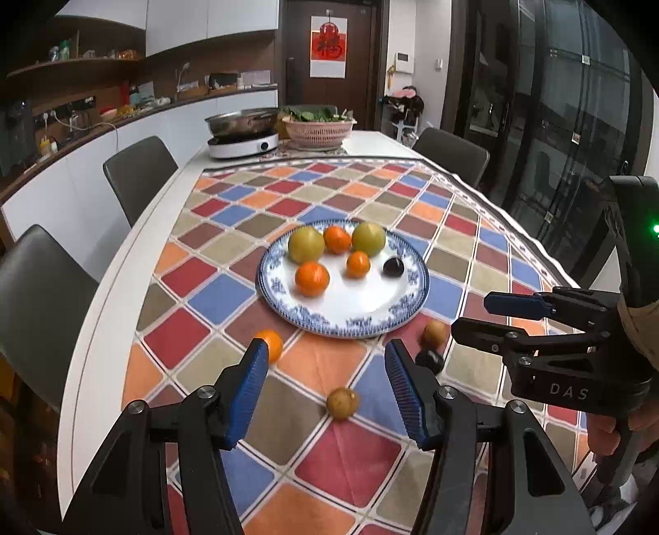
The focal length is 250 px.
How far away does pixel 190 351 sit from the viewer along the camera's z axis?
237 millimetres

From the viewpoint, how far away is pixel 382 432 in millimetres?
187

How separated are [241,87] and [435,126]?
1.602m

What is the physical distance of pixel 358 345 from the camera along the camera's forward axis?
0.254 metres

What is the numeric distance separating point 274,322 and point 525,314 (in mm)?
244

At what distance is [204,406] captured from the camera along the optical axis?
0.069 metres

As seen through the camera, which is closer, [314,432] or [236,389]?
[236,389]

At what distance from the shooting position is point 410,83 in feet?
5.756

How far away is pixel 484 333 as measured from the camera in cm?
12.4

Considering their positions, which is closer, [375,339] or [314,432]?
[314,432]

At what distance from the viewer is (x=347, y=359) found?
0.793 ft

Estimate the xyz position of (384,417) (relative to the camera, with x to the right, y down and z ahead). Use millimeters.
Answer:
(51, 122, 198)

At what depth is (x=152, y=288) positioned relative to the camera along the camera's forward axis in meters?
0.300

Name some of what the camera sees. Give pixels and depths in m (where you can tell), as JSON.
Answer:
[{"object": "dark plum", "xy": [431, 361]}, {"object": "steel pot", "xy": [243, 124], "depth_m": 0.638}, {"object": "blue-and-white plate", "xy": [363, 317], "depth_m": 0.269}]

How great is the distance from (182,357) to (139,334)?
0.258ft

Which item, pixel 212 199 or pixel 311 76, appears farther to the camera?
pixel 311 76

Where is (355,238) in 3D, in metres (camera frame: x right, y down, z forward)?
(0.039, -0.057, 0.343)

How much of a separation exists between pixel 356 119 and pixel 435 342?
2.495m
